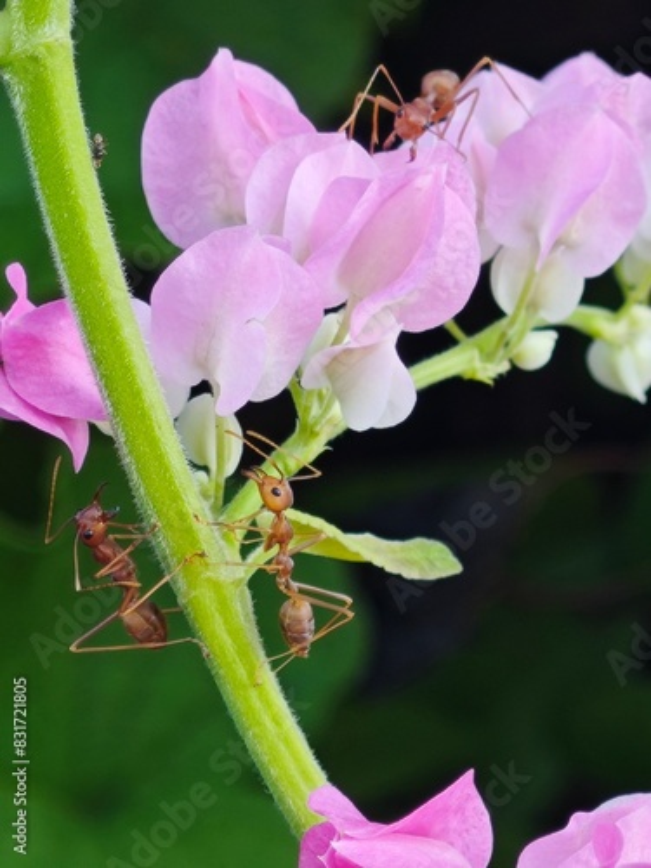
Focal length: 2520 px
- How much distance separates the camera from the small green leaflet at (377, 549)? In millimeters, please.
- About 117 mm
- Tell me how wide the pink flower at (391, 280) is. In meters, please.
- About 0.007 m
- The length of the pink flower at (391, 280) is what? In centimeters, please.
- About 1.3 cm
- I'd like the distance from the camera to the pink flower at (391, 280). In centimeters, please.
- About 11.5 cm
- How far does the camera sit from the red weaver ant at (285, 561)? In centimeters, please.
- About 11.5 cm
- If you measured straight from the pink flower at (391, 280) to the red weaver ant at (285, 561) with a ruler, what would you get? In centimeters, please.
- About 1.4 cm
